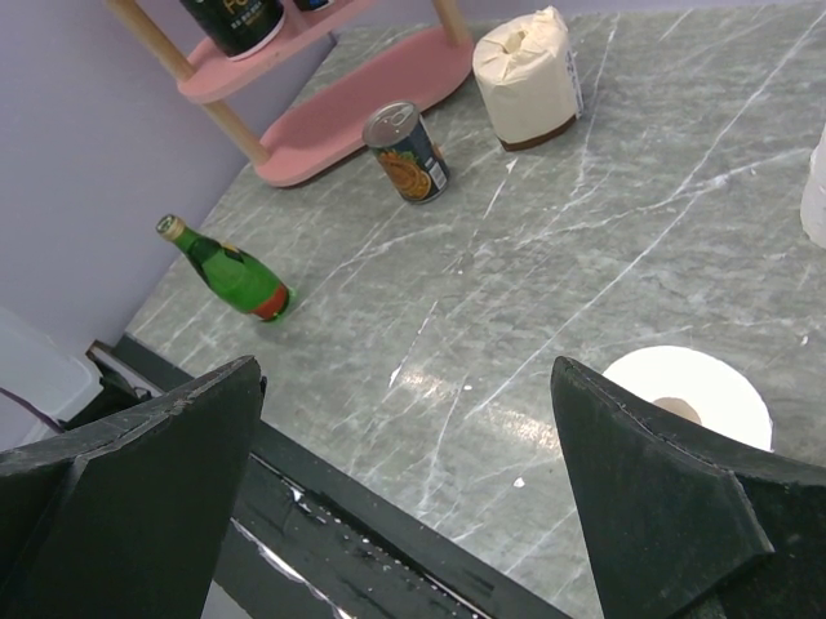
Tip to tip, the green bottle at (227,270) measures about 19 cm.
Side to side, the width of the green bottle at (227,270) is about 6 cm.
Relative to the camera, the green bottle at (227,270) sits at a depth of 60 cm.
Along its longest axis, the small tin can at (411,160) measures 13 cm.
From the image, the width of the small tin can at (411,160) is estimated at 6 cm.
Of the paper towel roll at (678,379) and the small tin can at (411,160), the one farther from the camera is the small tin can.
